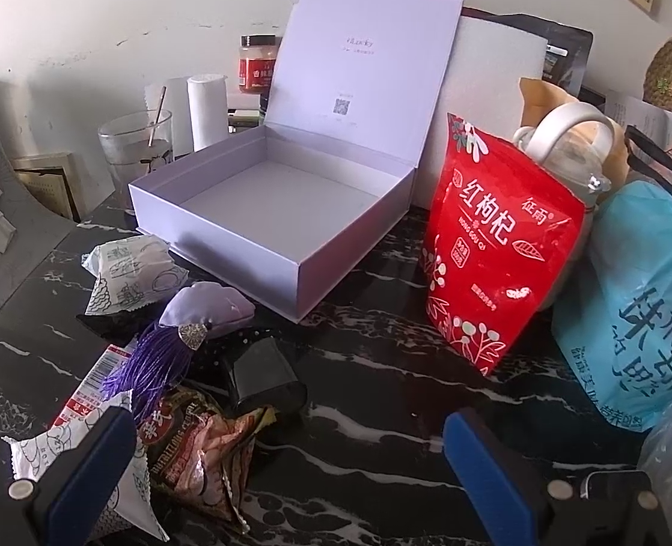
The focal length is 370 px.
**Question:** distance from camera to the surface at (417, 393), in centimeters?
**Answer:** Approximately 25.4 cm.

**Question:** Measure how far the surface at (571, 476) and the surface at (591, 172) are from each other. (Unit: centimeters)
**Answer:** Approximately 23.1 cm.

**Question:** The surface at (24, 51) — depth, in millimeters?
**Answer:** Approximately 571 mm.

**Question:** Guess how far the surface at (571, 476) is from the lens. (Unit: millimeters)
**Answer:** Approximately 204 mm.

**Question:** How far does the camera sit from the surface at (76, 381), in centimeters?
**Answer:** Approximately 22.2 cm.

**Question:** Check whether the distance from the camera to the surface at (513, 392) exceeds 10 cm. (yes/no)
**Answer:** Yes.

